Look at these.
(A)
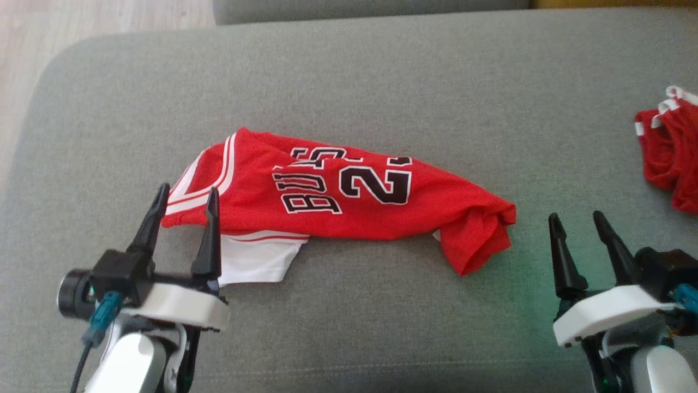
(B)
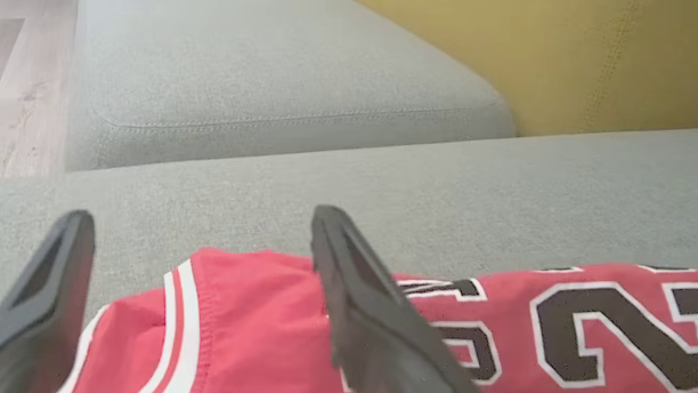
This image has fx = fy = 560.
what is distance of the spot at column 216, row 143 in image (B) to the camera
618 millimeters

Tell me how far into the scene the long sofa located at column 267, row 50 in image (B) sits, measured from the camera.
742 millimeters

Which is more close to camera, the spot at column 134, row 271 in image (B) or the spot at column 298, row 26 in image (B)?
The spot at column 134, row 271 in image (B)

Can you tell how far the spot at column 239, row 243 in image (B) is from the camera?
353 millimeters

